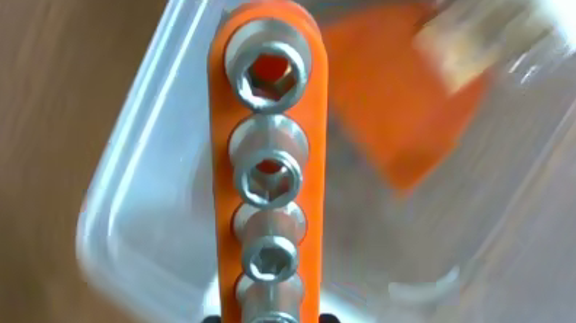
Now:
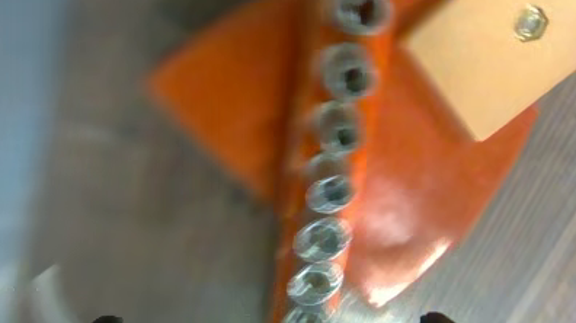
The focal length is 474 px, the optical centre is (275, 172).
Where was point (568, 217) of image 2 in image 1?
[532, 164]
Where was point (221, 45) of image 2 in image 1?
[354, 24]
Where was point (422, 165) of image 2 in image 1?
[443, 97]
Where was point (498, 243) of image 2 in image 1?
[488, 173]
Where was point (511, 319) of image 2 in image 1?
[494, 230]
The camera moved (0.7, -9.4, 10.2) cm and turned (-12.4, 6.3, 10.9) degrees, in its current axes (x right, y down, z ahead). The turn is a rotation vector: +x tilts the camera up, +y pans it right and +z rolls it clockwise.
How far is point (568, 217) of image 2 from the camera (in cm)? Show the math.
Match in image 1: (532, 164)
Lens distortion: small
Corrected for the turn = (532, 164) rotated by (12.4, -6.3, -10.9) degrees = (461, 19)
Shift in y = 19 − 217 = -198 px
Pixels from centre = 19 − 172 = -153 px
Depth = (focal length × move down − pixels from centre × move ahead) ÷ shift = (474 × (-9.4) − (-153) × 10.2) ÷ (-198) = (-4455.6 − (-1560.6)) ÷ (-198) = -2895 ÷ (-198) = 14.6 cm
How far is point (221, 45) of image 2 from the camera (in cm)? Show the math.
Match in image 1: (354, 24)
Lens distortion: small
Corrected for the turn = (354, 24) rotated by (12.4, -6.3, -10.9) degrees = (264, -105)
Shift in y = -105 − 45 = -150 px
Pixels from centre = -105 − 172 = -277 px
Depth = (focal length × move down − pixels from centre × move ahead) ÷ shift = (474 × (-9.4) − (-277) × 10.2) ÷ (-150) = (-4455.6 − (-2825.4)) ÷ (-150) = -1630.2 ÷ (-150) = 10.9 cm
